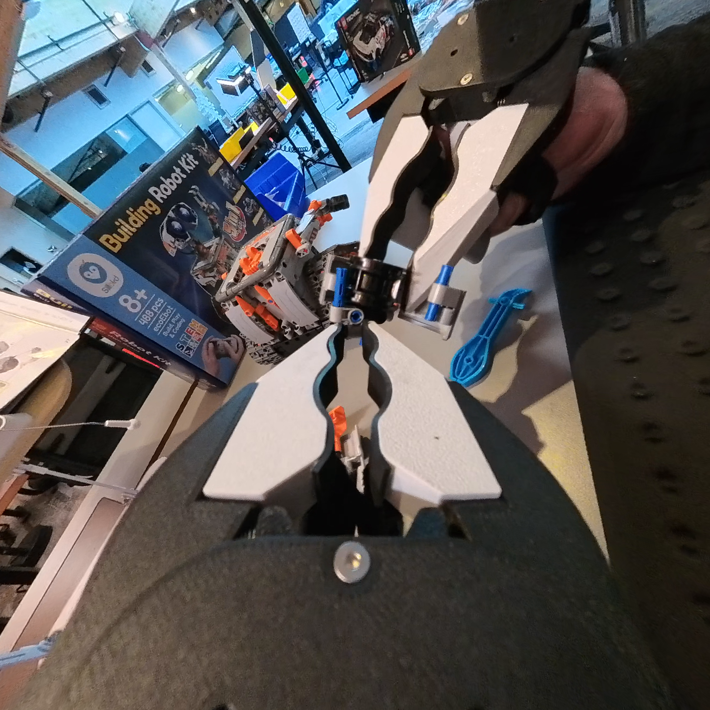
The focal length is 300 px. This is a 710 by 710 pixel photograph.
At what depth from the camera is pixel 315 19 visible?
4.31 m

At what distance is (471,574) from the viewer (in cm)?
4.8

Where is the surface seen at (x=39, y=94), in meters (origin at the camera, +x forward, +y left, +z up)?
(4.939, 5.233, 4.319)

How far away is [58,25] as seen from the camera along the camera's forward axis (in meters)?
4.53

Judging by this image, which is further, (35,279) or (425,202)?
(35,279)

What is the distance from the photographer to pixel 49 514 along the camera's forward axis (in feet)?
8.26

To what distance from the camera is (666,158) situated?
0.631ft

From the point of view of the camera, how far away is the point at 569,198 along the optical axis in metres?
0.24

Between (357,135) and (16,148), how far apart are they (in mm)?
5565

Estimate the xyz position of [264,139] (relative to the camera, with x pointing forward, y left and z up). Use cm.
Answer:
(256.7, 77.6, 185.6)

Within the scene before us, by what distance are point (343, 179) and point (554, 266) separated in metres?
0.55

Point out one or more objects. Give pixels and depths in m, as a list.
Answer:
- table (510, 388): 0.206 m
- tracked robot model (269, 276): 0.274 m
- kit box (154, 245): 0.364 m
- small wheel assembly (368, 284): 0.138 m

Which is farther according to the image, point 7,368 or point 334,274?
point 7,368

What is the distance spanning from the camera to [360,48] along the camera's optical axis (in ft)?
4.72

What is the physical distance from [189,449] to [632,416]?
192 mm

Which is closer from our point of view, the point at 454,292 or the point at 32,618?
the point at 454,292

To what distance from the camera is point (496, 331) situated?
0.22 meters

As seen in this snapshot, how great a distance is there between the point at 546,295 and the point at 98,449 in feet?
5.23
